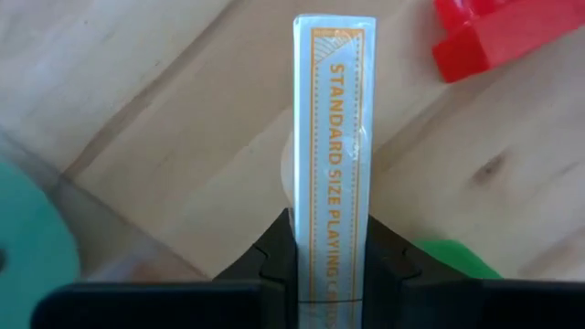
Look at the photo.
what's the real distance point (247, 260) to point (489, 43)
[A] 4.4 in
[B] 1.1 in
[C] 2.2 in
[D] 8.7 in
[A]
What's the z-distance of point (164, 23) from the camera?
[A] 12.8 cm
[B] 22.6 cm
[A]
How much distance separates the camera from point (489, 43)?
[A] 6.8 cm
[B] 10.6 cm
[B]
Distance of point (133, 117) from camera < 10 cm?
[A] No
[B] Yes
[A]
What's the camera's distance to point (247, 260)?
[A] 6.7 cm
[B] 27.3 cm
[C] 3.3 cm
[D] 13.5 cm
[A]
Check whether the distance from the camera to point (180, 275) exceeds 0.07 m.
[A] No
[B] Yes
[B]
